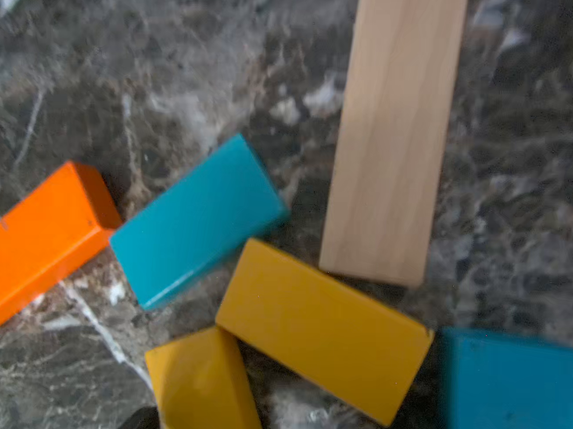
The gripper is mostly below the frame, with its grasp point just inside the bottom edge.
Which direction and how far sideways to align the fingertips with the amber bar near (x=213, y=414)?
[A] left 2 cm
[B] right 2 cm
[A]
